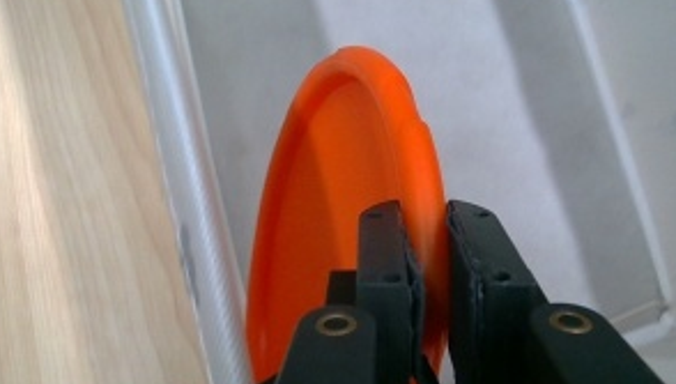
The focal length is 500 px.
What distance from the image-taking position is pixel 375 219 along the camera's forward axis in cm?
10.6

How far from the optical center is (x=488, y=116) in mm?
322

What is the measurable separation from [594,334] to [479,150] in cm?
26.4

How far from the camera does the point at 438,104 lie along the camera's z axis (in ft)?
1.047

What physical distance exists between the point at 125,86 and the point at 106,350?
14.6cm

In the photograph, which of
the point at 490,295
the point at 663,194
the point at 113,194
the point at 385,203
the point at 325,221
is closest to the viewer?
the point at 490,295

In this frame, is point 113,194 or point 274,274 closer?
point 274,274

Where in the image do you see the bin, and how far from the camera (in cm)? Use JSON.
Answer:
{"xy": [598, 104], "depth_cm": 33.4}

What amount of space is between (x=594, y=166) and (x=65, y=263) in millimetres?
327

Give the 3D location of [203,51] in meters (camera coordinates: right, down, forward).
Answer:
(-0.079, -0.083, 0.306)

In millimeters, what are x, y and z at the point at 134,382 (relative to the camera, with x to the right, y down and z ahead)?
(-107, 102, 272)

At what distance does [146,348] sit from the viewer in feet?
0.904

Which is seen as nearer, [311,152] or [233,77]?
[311,152]

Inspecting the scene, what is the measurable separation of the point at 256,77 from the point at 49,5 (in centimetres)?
12.0

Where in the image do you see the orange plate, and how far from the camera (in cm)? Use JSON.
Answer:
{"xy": [341, 196], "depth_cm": 18.8}

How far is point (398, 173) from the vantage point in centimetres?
11.5

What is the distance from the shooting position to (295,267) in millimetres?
216

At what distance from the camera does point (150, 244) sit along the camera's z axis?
0.284 m

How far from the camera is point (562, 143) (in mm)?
325
